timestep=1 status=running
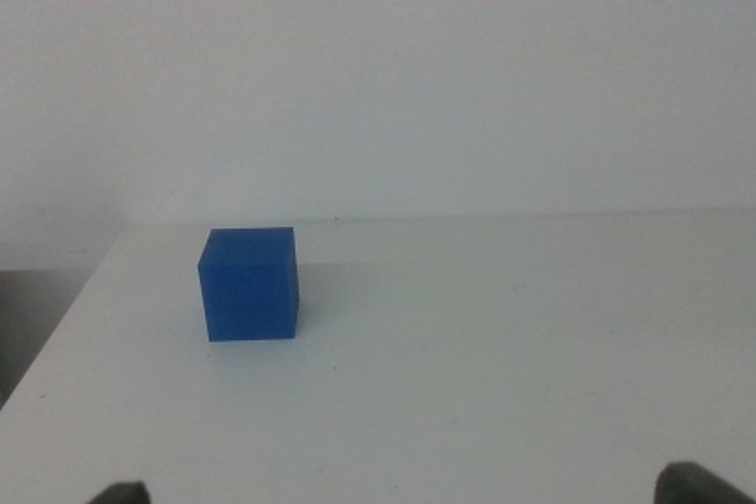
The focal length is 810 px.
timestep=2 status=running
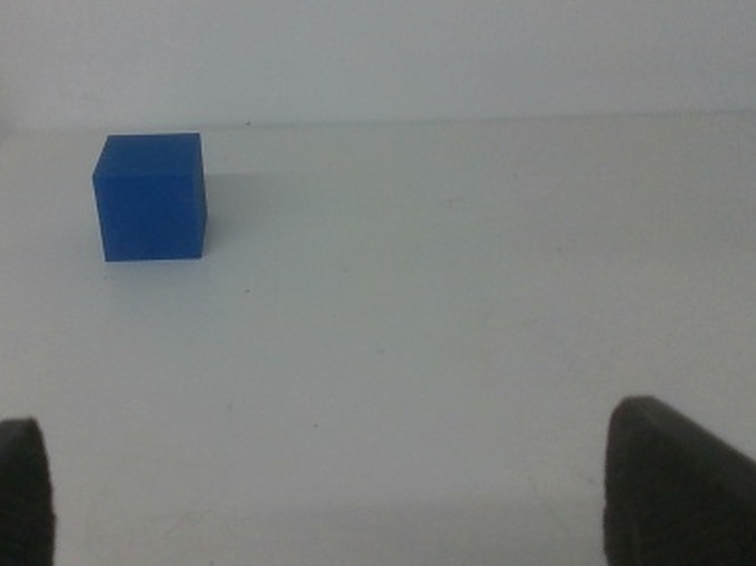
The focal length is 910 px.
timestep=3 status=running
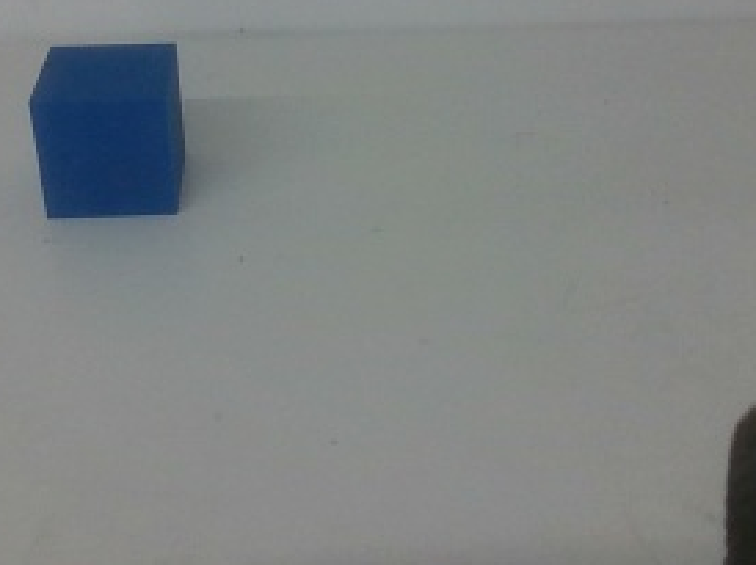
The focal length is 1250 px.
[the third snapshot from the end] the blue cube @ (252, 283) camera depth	472 mm
